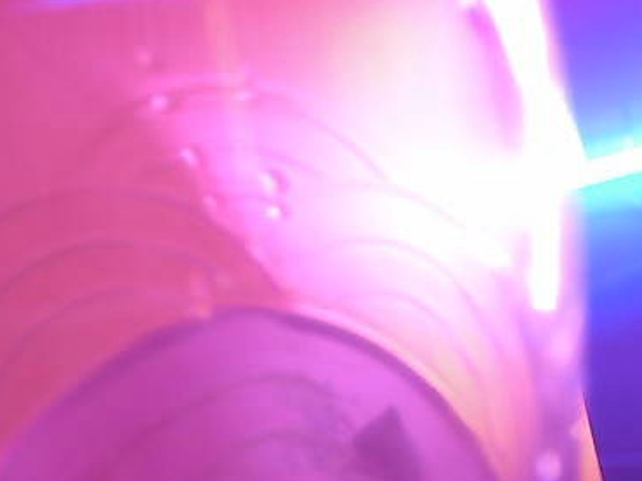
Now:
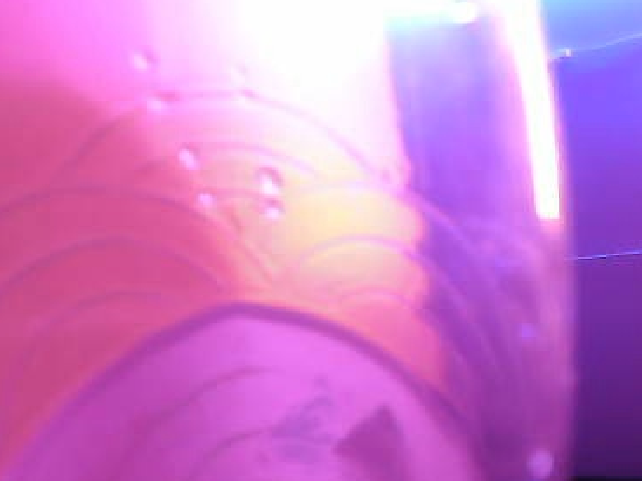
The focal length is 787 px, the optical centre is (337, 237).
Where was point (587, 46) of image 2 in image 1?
out of view
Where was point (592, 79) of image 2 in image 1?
out of view
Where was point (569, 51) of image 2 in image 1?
out of view
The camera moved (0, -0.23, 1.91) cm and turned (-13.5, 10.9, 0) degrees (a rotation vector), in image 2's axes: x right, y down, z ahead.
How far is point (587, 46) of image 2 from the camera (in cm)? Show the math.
In image 1: out of view, so can't triangulate
Depth ~ 154.0 cm
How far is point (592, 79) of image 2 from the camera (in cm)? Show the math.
In image 1: out of view, so can't triangulate
Depth ~ 154.6 cm
